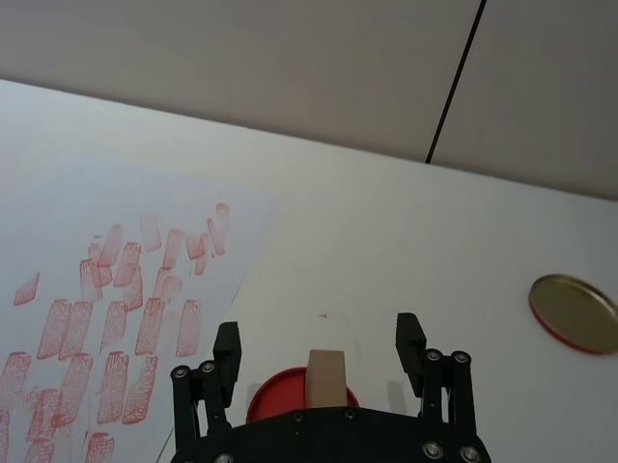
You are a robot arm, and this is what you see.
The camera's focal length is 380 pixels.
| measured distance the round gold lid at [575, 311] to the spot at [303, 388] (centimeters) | 21.9 |
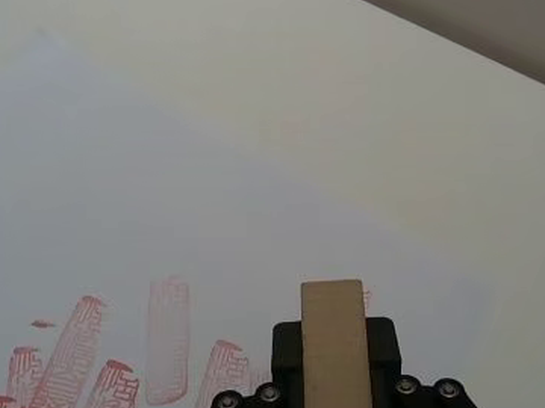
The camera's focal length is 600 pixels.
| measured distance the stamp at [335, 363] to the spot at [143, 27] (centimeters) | 14.7 |
